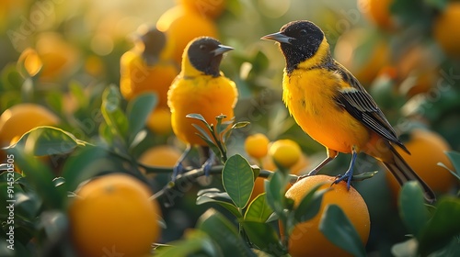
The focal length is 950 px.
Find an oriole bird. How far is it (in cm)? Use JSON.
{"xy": [335, 105], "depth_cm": 73.1}
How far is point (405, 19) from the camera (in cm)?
91.7
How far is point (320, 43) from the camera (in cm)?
75.4
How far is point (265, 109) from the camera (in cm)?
91.7
